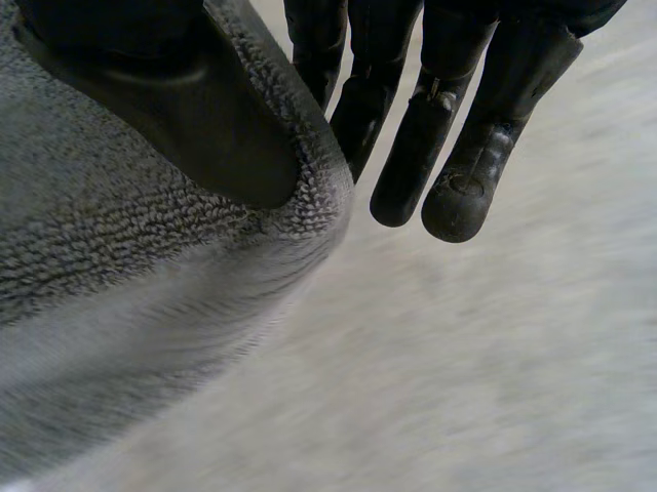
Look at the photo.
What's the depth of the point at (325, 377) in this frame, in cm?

About 51.6 cm.

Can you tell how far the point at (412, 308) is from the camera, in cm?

It's about 52.9 cm away.

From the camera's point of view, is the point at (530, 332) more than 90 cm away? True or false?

False

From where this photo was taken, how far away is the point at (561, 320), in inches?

I'd say 21.0 in.

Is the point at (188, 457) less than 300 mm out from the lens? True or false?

False

